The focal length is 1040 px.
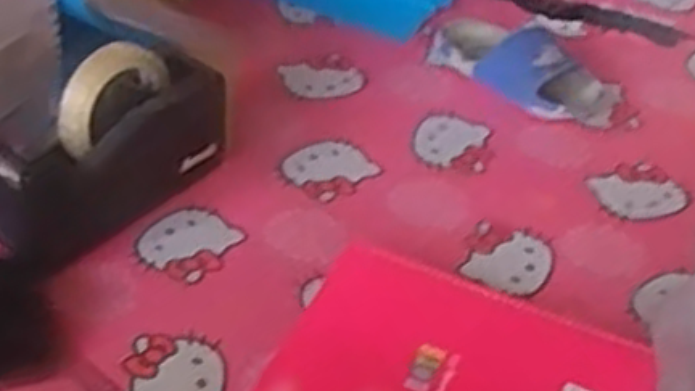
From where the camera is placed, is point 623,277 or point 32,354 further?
point 623,277

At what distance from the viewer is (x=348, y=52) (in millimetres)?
1082

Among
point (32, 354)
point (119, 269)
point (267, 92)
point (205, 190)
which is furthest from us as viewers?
point (267, 92)

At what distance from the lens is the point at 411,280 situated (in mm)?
800

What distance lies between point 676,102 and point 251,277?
51.0 cm

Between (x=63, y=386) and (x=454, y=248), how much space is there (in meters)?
0.34

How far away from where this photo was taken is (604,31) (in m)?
1.18

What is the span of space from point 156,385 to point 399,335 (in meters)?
0.18

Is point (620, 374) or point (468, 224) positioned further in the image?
point (468, 224)

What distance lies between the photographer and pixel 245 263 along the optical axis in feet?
2.74

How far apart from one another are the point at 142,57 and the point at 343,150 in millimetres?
212

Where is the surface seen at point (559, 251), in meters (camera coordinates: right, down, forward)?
(0.176, 0.048, 0.876)

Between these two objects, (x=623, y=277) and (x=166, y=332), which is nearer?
(x=166, y=332)

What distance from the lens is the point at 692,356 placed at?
68.4 centimetres

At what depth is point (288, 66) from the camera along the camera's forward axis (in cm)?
104.6

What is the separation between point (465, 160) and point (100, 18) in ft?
1.14

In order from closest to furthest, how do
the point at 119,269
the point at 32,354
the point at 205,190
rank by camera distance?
1. the point at 32,354
2. the point at 119,269
3. the point at 205,190

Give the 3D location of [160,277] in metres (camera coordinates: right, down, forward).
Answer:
(-0.147, 0.064, 0.809)

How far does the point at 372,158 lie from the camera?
95.6 centimetres

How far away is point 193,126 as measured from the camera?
0.84 m

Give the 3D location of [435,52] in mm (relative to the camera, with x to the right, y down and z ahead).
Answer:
(88, -144, 1080)

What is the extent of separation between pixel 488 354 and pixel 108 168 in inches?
12.71

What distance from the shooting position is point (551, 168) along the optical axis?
0.97m
